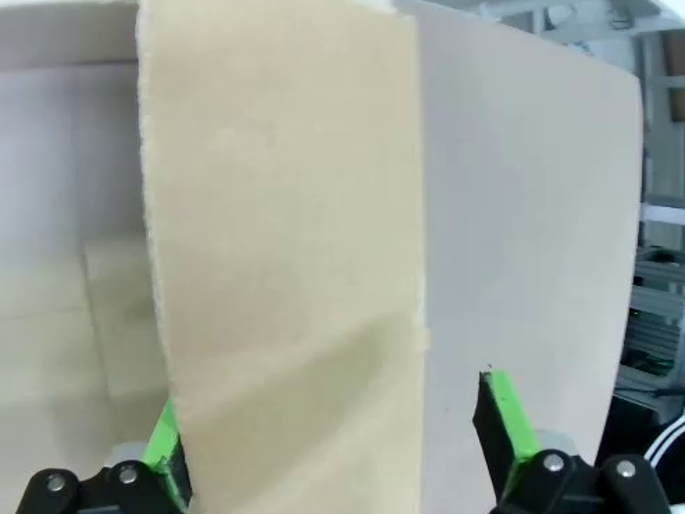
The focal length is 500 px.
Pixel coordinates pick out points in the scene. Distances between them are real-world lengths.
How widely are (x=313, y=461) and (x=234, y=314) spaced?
69 mm

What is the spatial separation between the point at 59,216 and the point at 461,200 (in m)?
0.264

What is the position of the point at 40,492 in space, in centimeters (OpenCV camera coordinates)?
(-6.8, 5.5, 9.2)

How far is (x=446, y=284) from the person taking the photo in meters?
0.361

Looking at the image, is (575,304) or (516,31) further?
(575,304)

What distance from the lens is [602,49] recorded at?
158.0cm

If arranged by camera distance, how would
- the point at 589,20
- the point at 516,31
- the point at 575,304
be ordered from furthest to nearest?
the point at 589,20 > the point at 575,304 > the point at 516,31

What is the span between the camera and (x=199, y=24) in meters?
0.117

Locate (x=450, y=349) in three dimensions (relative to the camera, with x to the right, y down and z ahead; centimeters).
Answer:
(8.3, 7.1, 37.6)

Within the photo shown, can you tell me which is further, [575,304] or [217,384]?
[575,304]

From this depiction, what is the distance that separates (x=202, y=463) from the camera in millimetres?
135

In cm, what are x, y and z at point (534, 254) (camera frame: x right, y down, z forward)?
(16.4, -0.1, 41.2)

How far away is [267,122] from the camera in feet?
0.452

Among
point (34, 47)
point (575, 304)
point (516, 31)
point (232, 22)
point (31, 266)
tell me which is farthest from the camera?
point (575, 304)

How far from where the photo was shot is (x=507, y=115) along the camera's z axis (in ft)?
1.214

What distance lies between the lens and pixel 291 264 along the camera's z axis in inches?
5.94

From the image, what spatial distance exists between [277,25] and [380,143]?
0.058 m

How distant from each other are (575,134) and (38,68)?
0.425m

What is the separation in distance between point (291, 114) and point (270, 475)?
11.5 centimetres

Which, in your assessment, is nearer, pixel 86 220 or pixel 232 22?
pixel 232 22

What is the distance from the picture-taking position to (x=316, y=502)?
6.83 inches

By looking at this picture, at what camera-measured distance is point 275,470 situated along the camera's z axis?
0.157 m

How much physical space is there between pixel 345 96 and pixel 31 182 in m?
0.160
